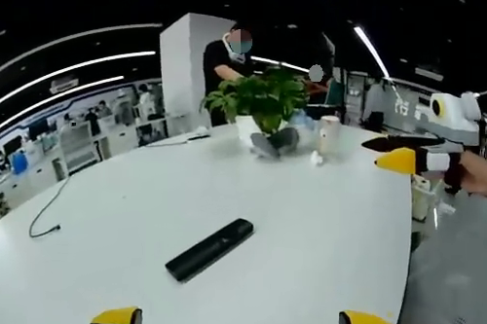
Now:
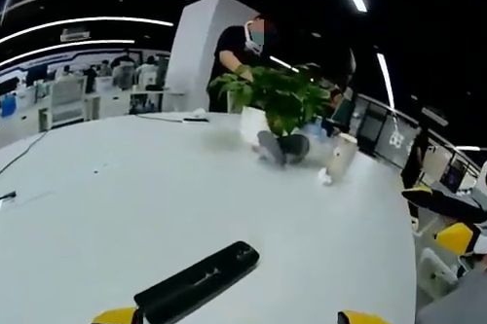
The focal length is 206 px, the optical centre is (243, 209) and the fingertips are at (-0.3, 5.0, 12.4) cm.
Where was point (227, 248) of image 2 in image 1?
[229, 225]
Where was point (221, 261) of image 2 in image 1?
[226, 234]
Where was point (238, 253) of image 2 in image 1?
[239, 228]
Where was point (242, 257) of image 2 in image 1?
[242, 230]
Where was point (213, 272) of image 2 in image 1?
[222, 241]
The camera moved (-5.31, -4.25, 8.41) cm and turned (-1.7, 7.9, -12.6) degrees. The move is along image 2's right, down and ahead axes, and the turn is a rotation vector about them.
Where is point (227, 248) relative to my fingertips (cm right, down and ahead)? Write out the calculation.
Same point in image 1: (229, 225)
Lens distortion: small
With the camera's turn undone = (229, 225) rotated by (1.7, -7.9, 12.6) degrees = (198, 213)
Shift in y = 213 - 248 = -35 px
Pixels from centre = 213 - 209 = 4 px
Depth = (focal length * move down - pixels from centre * move ahead) / shift = (206 * (-4.25) - 4 * 8.41) / (-35) = (-875.5 - 33.64) / (-35) = -909.14 / (-35) = 26.0 cm
Right of the camera = (x - centre x) * depth / focal length = (227 - 243) * 26.0 / 206 = -2.0 cm
Down from the camera = (y - centre y) * depth / focal length = (248 - 209) * 26.0 / 206 = 4.9 cm
From the fingertips = (right, down, depth) - fingertips = (-2.0, 4.9, 26.0) - (-0.3, 5.0, 12.4) = (-1.7, -0.1, 13.6) cm
Would closing now pinch that exact spot? no
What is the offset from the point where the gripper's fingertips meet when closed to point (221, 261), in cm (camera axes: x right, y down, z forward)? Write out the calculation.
Same point in image 1: (226, 234)
Lens distortion: small
With the camera's turn undone = (226, 234) rotated by (1.7, -7.9, 12.6) degrees = (193, 221)
Shift in y = 221 - 261 = -40 px
Pixels from centre = 221 - 209 = 12 px
Depth = (focal length * move down - pixels from centre * move ahead) / shift = (206 * (-4.25) - 12 * 8.41) / (-40) = (-875.5 - 100.92) / (-40) = -976.42 / (-40) = 24.4 cm
Right of the camera = (x - centre x) * depth / focal length = (221 - 243) * 24.4 / 206 = -2.6 cm
Down from the camera = (y - centre y) * depth / focal length = (261 - 209) * 24.4 / 206 = 6.2 cm
From the fingertips = (right, down, depth) - fingertips = (-2.6, 6.2, 24.4) - (-0.3, 5.0, 12.4) = (-2.3, 1.2, 12.0) cm
Would closing now pinch that exact spot? no
